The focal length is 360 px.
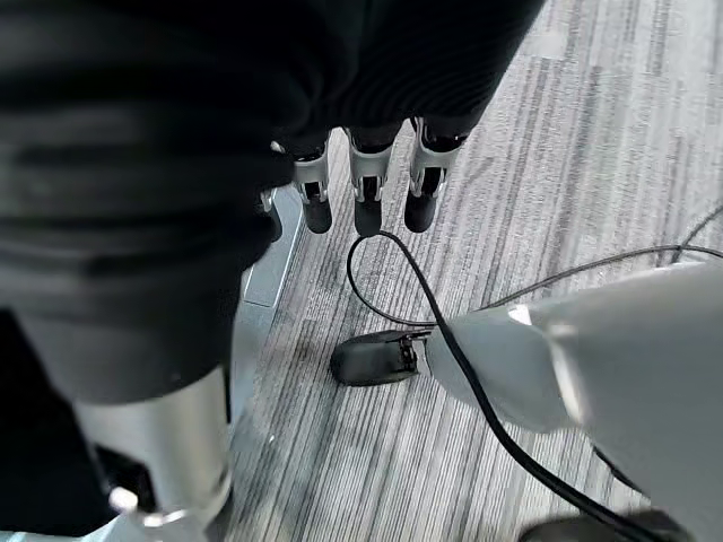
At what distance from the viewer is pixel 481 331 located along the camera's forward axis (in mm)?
128

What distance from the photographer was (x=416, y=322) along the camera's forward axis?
0.471 meters

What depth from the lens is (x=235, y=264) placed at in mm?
69

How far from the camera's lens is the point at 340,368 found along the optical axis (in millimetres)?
446

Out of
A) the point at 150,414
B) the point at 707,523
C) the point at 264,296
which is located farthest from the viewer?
the point at 264,296

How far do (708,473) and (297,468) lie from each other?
1.473 feet

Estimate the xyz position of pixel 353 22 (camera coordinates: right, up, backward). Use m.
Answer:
(0.002, 0.045, -0.061)

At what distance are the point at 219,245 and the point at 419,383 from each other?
1.454 ft

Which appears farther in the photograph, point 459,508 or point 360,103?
point 459,508

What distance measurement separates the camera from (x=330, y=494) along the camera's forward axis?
458mm

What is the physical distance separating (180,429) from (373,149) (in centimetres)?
12.2

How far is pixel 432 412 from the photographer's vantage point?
18.08 inches

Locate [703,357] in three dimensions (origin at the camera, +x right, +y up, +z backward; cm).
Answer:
(6.1, -1.2, -6.0)

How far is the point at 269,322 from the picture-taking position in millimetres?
454

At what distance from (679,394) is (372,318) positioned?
41.4cm

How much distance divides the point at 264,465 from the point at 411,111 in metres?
0.486

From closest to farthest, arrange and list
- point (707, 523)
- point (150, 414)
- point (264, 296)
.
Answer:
1. point (150, 414)
2. point (707, 523)
3. point (264, 296)

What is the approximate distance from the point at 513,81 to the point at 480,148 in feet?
0.350

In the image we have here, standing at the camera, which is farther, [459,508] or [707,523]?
[459,508]

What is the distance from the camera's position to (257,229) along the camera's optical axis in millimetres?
72

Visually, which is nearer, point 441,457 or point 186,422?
point 186,422

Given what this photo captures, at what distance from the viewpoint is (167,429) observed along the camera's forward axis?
75 mm

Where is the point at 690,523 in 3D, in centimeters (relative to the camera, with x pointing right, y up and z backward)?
(9.6, -6.5, -9.5)
